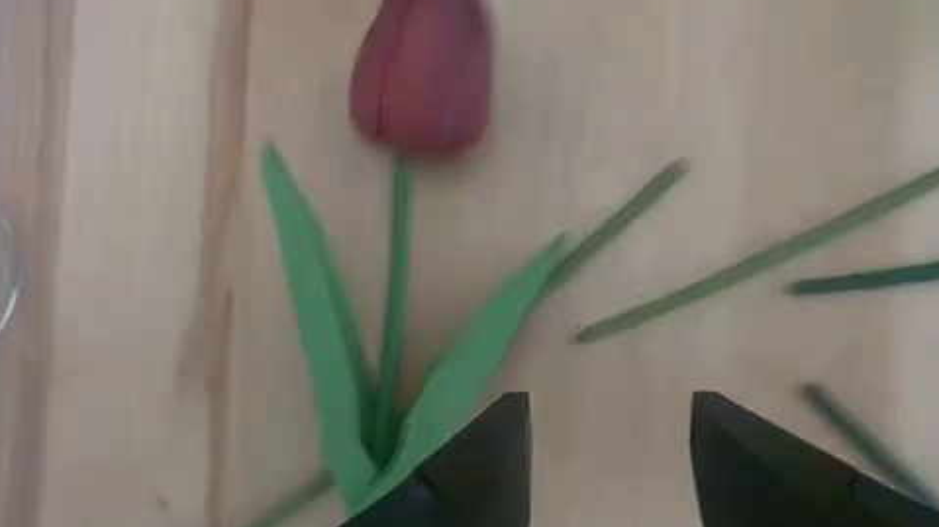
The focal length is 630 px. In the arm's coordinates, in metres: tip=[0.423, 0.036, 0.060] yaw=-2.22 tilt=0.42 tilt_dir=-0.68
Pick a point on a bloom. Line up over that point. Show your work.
Bloom: at (426, 59)
Where the gripper would land: (585, 390)
Error right in the image: about -0.041 m
Error up in the image: about 0.082 m
Image right, in the arm's axes = (cos(yaw), sin(yaw)) = (cos(-2.22), sin(-2.22)) = (-0.605, -0.797)
Image up, in the arm's axes = (-sin(yaw), cos(yaw)) = (0.797, -0.605)
Move = error right * image right + error up * image up = -0.041 * (-0.605, -0.797) + 0.082 * (0.797, -0.605) = (0.090, -0.017) m
New position = tip + move = (0.423, 0.036) + (0.090, -0.017) = (0.513, 0.019) m
Distance to move = sqrt(0.090^2 + (-0.017)^2) = 0.092 m
Lined up before the move (within 0.02 m)? 0.092 >= 0.02, so no
